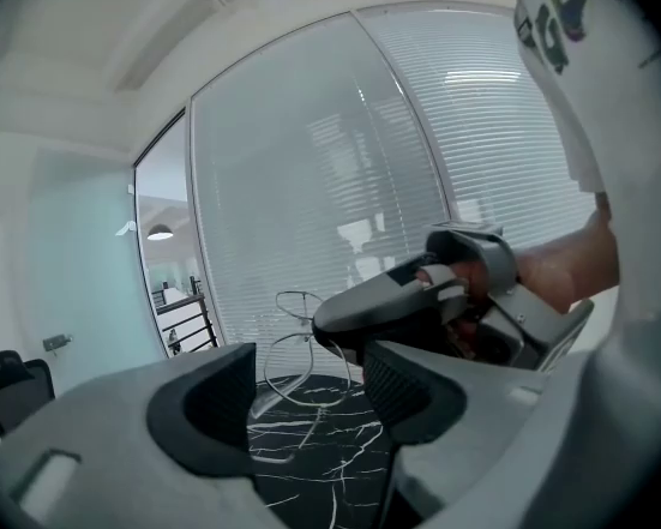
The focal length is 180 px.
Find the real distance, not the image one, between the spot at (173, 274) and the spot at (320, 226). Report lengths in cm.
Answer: 384.6 centimeters.
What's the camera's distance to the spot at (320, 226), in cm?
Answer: 65.1 centimeters.
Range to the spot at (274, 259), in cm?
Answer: 71.9 centimeters.
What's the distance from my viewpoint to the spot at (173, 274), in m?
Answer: 2.886 meters.
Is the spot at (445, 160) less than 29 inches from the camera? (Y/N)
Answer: Y.
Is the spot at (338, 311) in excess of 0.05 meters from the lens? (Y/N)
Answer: Y.
